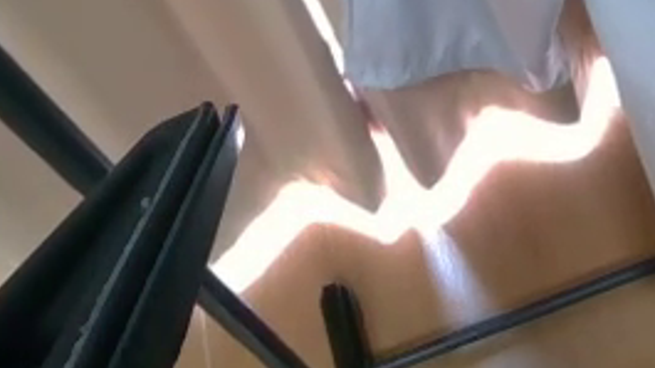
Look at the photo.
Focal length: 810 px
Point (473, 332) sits 86 cm from the camera.
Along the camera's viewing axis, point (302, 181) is 94 cm out.
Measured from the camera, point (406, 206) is 97 cm away.
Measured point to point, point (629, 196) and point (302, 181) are 38 cm apart.
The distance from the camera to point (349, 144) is 90 cm.
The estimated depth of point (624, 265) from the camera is 84 cm.
